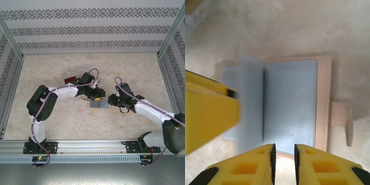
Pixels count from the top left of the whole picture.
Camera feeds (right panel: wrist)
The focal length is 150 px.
how far do the fingers have to go forward to get to the snap strap at pixel <342, 119>
Roughly 4.6 cm.

Is the arm lined up on the snap strap at pixel <342, 119>, give or take 3 cm? (yes/no)
No.

Which side of the fingers is the grey-blue card holder at pixel <290, 102> on, and how far over?
Right 0.6 cm.

Would the hand remain short of the grey-blue card holder at pixel <290, 102> following a 4 cm forward move along its axis? (yes/no)
Yes.

